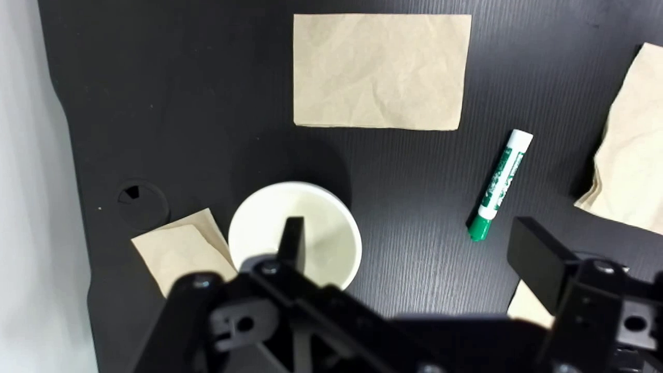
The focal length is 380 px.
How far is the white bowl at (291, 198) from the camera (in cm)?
36.8
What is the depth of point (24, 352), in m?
0.491
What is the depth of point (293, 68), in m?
0.374
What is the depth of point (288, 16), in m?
0.361
